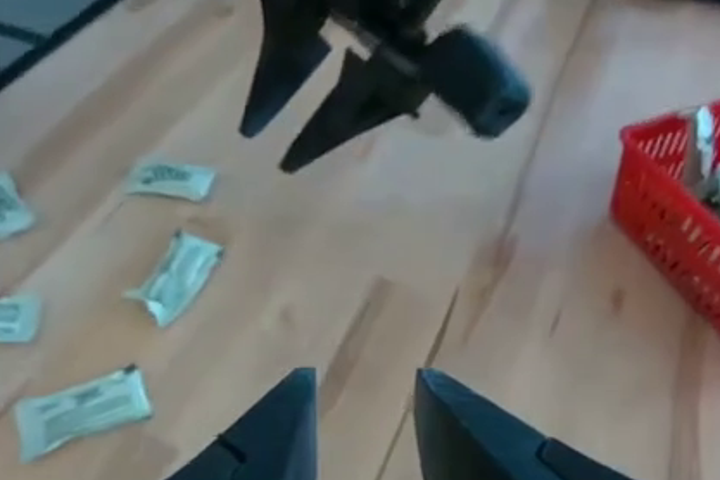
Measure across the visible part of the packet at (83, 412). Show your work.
Actual size ≈ 5.9 cm
Opposite edges: (20, 432), (145, 393)
Size in pixels = √((145 - 20)² + (432 - 393)²) = 131 px
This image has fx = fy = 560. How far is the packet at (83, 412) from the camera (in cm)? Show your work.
Distance = focal length · actual size / size in pixels = 560 · 5.9 / 131 = 25.2 cm
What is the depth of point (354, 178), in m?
0.363
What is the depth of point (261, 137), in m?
0.386
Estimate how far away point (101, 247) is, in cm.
32.8
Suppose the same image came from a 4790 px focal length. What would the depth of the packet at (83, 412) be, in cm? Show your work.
Distance = focal length · actual size / size in pixels = 4790 · 5.9 / 131 = 215.7 cm
